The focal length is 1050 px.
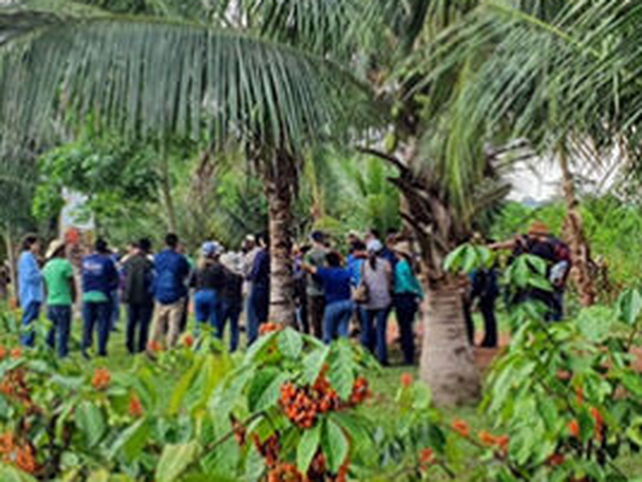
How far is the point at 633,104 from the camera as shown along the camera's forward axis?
5.18 m

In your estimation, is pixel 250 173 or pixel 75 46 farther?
pixel 250 173

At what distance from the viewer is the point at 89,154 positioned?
15585mm

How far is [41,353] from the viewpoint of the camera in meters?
3.25

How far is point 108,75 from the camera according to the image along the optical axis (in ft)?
23.6

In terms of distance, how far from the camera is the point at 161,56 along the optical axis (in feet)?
23.3

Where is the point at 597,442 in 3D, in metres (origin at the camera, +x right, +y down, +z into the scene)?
(1.04, 0.75, 3.97)

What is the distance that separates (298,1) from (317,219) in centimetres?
1232

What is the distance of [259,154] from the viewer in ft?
28.9

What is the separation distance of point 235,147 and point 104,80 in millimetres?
2281

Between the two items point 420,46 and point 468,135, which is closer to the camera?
point 468,135

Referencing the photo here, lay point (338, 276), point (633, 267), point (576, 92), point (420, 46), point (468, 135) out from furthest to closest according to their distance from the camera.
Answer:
point (633, 267), point (338, 276), point (420, 46), point (468, 135), point (576, 92)

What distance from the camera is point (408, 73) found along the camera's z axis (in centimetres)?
711

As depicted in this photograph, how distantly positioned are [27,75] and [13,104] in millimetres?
227

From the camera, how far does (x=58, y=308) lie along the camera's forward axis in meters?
10.6

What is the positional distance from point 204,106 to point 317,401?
18.9 ft

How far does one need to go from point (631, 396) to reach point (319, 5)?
425 centimetres

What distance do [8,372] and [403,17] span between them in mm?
4985

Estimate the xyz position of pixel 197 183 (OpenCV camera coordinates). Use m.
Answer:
(-2.43, -1.13, 20.71)

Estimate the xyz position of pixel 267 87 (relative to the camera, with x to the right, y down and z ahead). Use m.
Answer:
(-0.36, -1.01, 6.94)

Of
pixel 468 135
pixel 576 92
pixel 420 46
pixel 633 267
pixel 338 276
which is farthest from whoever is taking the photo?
pixel 633 267

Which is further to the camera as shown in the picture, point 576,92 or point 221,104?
point 221,104

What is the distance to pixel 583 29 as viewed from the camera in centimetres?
456
